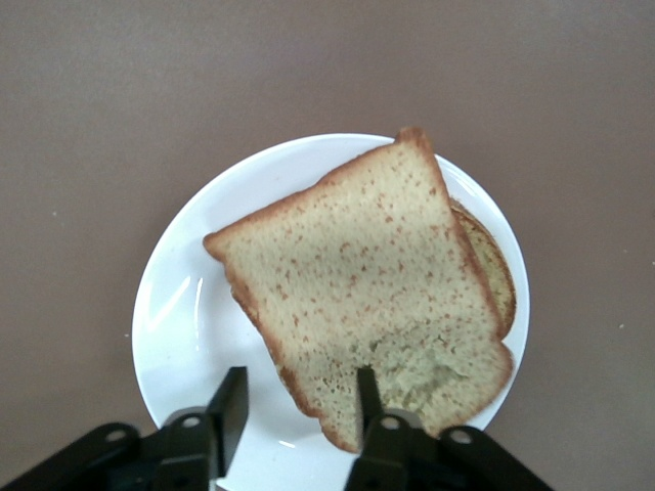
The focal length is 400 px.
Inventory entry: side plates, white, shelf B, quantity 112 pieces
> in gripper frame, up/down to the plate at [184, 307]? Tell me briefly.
Looks like 23 mm up.
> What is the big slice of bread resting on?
The big slice of bread is on the plate, partly covering another browned piece.
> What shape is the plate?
Round.
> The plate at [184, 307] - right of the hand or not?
No.
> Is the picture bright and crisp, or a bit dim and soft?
A bit dim and soft.
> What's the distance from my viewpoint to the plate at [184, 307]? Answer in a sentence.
It's 208 mm away.
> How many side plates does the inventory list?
The inventory lists 112 side plates.
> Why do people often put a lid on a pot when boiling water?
A lid keeps the heat in, so the water boils sooner.
